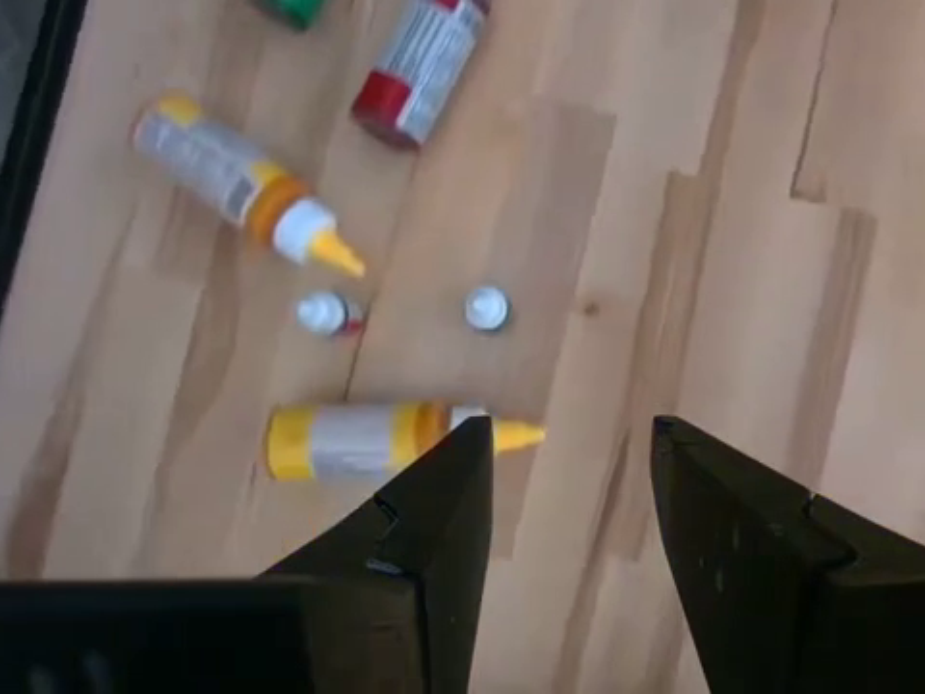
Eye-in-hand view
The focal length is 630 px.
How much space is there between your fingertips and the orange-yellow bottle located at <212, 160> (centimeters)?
approximately 24.2 centimeters

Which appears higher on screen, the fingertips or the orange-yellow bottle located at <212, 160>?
the orange-yellow bottle located at <212, 160>

